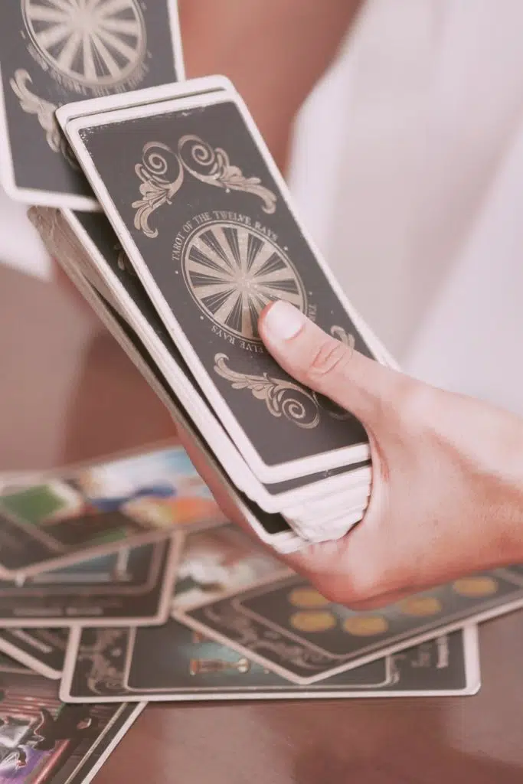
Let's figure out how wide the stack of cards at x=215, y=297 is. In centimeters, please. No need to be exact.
About 6cm.
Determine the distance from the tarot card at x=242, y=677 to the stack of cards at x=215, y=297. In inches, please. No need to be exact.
About 4in.
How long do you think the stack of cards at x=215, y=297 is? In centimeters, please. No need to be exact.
About 13cm.
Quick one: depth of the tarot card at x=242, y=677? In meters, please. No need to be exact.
About 0.38m.
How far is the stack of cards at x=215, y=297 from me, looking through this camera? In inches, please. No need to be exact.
About 14in.
